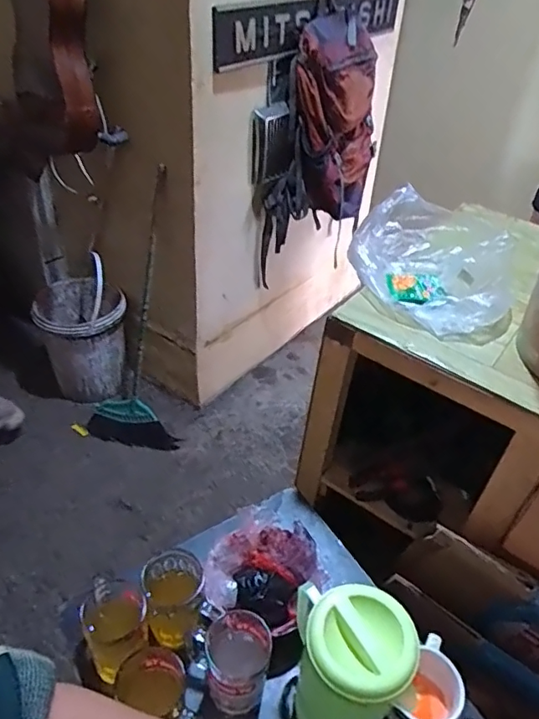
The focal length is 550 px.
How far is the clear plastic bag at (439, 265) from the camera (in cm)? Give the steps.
Endpoints: (349, 244), (511, 320)
Real size ≈ 27.0 cm
Apparent size = √((511 − 349)² + (320 − 244)²) = 179 px
Distance from the camera = focal length × real size ÷ apparent size = 550 × 27.0 ÷ 179 = 83.0 cm
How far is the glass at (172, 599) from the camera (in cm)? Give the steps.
Endpoints: (174, 549), (174, 651)
Real size ≈ 12.7 cm
Apparent size = 651 − 549 = 102 px
Distance from the camera = focal length × real size ÷ apparent size = 550 × 12.7 ÷ 102 = 68.5 cm
